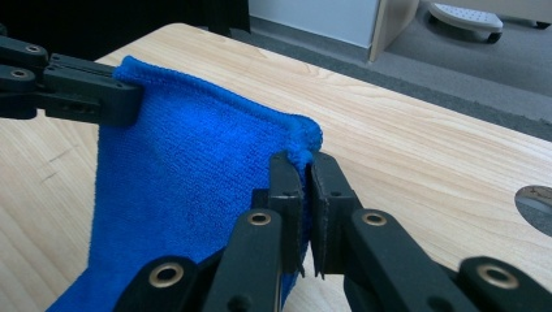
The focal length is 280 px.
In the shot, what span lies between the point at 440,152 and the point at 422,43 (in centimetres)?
148.6

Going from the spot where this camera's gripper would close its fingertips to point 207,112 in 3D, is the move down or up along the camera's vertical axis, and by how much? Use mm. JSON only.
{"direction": "up", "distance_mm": 27}

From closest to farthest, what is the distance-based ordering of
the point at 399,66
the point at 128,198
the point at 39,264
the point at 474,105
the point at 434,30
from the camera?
the point at 128,198 < the point at 39,264 < the point at 474,105 < the point at 399,66 < the point at 434,30

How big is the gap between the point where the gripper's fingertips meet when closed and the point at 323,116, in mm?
205

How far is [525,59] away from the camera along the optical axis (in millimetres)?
1329

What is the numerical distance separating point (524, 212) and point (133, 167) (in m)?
0.28

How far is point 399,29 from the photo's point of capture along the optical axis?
1511 mm

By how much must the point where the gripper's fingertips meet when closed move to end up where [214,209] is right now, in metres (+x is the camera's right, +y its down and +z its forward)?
(-0.034, 0.016, 0.003)

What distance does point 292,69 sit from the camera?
0.37 metres

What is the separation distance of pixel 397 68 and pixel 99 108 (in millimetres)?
1435

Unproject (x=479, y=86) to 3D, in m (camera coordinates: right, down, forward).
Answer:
(0.885, -0.300, 1.217)

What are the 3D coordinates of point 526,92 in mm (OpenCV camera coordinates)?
(1045, -261, 1170)

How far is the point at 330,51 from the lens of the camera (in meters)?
1.47

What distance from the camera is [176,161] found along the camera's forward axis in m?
0.13

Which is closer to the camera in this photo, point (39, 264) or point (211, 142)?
point (211, 142)

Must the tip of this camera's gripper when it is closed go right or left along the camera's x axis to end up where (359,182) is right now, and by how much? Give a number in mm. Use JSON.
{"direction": "right", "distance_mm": 65}

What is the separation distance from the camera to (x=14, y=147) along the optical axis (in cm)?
30.3

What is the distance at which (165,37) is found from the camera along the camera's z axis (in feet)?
1.49

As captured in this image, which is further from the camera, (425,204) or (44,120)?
(44,120)

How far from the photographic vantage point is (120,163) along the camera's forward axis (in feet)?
0.50

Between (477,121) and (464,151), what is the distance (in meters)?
0.05

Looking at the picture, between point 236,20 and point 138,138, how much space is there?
150.7cm

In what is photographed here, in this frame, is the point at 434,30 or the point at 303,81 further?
the point at 434,30

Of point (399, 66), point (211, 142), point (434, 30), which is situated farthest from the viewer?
point (434, 30)

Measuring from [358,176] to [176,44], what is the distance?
0.35 metres

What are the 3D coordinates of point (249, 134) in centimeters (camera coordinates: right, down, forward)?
(-1.0, -0.8, 11.2)

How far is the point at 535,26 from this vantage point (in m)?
1.50
